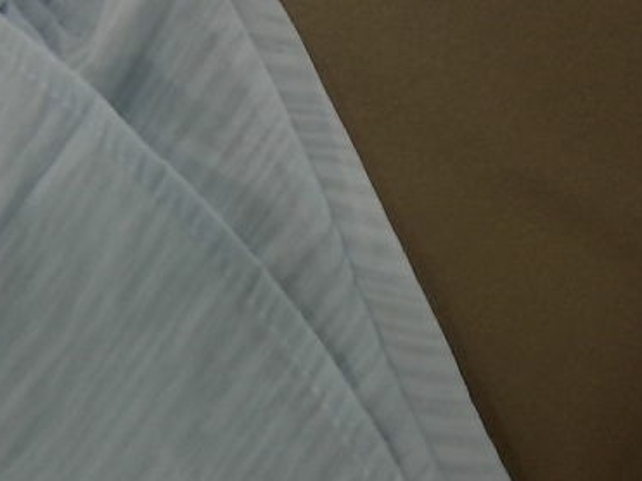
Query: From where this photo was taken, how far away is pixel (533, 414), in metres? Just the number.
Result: 0.162
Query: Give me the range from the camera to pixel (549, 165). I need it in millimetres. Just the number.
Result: 164
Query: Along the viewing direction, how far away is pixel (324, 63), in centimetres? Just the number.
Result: 17.2
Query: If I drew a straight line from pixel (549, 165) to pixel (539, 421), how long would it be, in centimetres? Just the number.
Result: 5.0
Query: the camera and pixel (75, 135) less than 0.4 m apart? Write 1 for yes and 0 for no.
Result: 1
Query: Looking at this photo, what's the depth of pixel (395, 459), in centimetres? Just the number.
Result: 16.2
